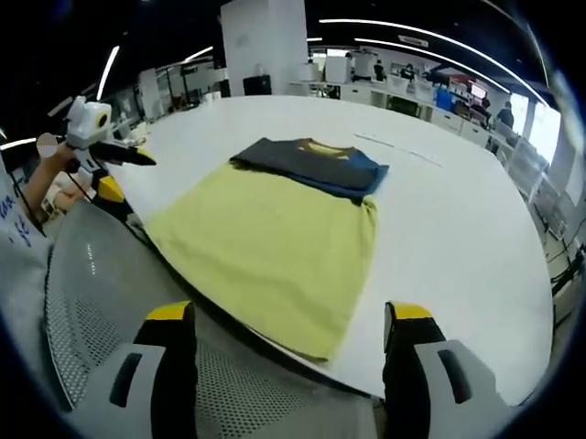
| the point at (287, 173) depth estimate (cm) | 38.0 |
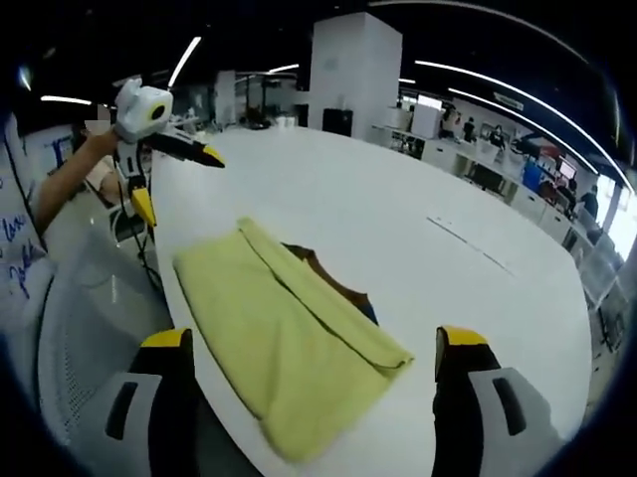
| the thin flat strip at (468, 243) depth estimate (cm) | 41.0 |
